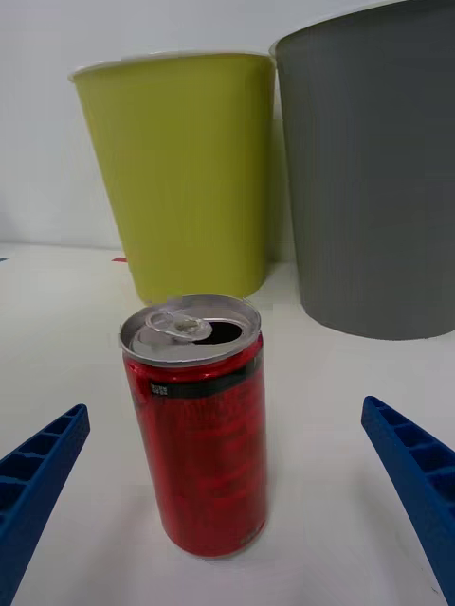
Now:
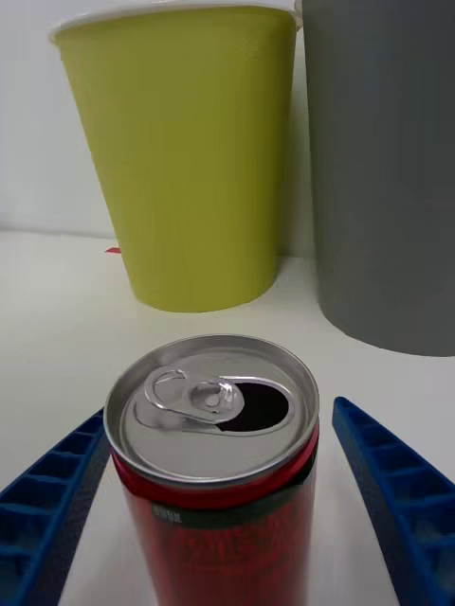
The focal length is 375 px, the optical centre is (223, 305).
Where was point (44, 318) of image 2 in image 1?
[58, 316]
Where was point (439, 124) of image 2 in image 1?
[381, 146]
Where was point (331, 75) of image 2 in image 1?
[299, 107]
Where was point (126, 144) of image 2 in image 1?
[132, 163]
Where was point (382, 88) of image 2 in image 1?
[337, 118]
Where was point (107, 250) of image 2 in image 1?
[113, 259]
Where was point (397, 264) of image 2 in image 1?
[359, 260]
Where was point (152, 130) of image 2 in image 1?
[154, 152]
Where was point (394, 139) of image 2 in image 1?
[349, 158]
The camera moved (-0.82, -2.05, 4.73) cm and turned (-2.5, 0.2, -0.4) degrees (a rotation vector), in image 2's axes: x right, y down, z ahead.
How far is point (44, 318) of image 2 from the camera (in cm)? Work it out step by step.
Match in image 1: (58, 316)
Lens distortion: small
Without the rotation = (58, 316) rotated by (2.5, -0.2, 0.4) degrees = (56, 298)
Parallax in y = 298 - 318 = -20 px
Pixels from centre = 298 - 305 = -7 px
Depth = (focal length * move down - pixels from centre * move ahead) / parallax = (375 * (-2.05) - (-7) * 4.73) / (-20) = (-768.75 - (-33.11)) / (-20) = -735.64 / (-20) = 36.8 cm
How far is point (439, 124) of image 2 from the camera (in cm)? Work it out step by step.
Match in image 1: (381, 146)
Lens distortion: small
Without the rotation = (381, 146) rotated by (2.5, -0.2, 0.4) degrees = (384, 128)
Parallax in x = 384 - 439 = -55 px
Pixels from centre = 384 - 223 = 161 px
Depth = (focal length * move right - pixels from centre * move ahead) / parallax = (375 * (-0.82) - 161 * 4.73) / (-55) = (-307.5 - 761.53) / (-55) = -1069.03 / (-55) = 19.4 cm
